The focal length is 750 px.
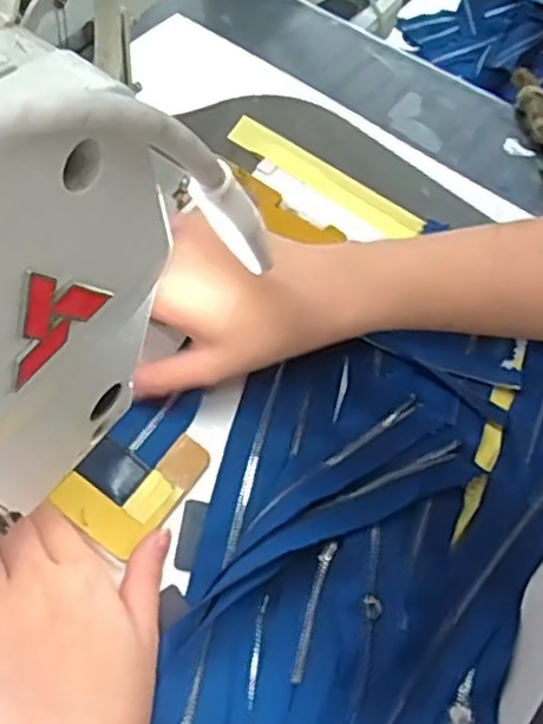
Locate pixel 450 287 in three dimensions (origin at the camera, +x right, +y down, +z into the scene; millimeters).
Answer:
(84, -37, 377)

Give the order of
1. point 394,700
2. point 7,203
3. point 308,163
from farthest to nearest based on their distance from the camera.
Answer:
point 308,163 → point 394,700 → point 7,203

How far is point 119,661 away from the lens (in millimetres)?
304

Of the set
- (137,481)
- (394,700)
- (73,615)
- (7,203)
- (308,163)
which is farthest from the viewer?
(308,163)

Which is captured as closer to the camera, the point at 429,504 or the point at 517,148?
the point at 429,504

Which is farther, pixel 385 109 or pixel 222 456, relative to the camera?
pixel 385 109

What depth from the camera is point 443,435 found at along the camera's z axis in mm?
412

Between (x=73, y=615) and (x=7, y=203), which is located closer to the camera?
(x=7, y=203)

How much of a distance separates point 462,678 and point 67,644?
0.18 m

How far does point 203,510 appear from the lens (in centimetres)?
38.4

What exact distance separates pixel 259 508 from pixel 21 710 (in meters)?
0.15

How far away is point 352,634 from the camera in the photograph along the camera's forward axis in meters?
0.36

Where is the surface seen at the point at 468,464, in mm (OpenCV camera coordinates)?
(98, 52, 406)

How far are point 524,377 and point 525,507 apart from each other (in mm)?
70

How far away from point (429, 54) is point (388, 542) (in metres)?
0.76

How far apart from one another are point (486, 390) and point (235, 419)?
13.8 cm

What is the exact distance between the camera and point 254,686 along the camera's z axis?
34.1 cm

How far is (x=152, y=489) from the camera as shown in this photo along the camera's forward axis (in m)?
0.38

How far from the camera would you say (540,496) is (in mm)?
409

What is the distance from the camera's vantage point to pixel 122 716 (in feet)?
0.97

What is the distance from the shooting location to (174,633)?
338mm

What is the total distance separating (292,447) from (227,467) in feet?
0.12

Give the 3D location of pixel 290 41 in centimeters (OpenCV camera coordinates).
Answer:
(1.3, -23.8, 55.2)
